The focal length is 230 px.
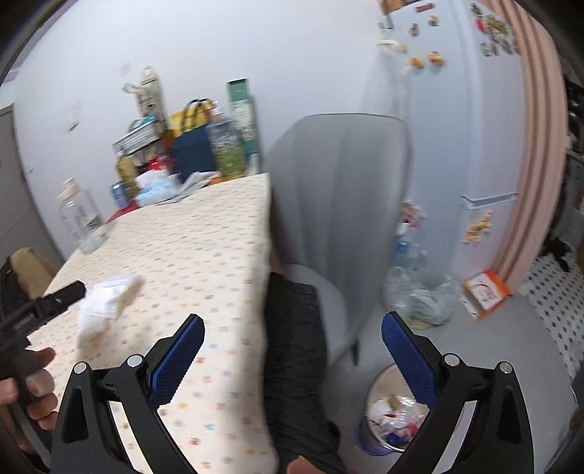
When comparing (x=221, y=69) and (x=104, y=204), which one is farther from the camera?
(x=104, y=204)

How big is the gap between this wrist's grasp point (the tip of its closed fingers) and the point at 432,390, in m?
0.09

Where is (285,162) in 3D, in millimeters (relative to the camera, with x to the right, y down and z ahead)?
(-20, -256, 618)

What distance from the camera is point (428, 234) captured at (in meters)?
0.97

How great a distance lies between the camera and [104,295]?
25.2 cm

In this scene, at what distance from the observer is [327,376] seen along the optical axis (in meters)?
0.82

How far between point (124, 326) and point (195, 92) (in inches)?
40.07

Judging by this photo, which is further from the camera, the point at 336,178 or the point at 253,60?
the point at 253,60

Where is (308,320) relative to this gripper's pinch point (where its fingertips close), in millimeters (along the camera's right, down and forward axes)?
(36, 129, 377)

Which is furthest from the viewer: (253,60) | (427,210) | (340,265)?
(427,210)

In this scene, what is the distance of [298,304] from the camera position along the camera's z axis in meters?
0.53

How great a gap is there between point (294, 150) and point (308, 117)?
0.389ft

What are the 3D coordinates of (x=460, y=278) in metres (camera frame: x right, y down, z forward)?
(0.841, 0.140, 0.886)

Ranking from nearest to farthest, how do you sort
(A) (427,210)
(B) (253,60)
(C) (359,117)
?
1. (C) (359,117)
2. (B) (253,60)
3. (A) (427,210)

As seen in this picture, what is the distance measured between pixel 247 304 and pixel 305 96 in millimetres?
986

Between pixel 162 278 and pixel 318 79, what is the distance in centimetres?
102.3

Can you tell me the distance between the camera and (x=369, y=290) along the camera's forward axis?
0.42 meters

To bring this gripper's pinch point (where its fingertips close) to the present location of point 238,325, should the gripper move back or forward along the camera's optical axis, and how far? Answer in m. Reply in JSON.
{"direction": "forward", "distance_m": 0.104}

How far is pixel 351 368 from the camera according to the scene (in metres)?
0.83

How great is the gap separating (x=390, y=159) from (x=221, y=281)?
346mm

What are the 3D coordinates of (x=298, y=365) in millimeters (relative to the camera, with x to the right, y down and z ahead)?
(11, 206, 364)

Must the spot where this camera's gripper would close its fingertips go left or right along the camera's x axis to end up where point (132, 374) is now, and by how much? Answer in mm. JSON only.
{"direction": "left", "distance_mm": 56}

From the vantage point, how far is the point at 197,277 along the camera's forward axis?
0.30m

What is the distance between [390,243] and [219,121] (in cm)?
55.5

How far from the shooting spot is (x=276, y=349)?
0.38 meters

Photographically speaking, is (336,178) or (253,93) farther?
(253,93)

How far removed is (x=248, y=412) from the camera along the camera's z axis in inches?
6.54
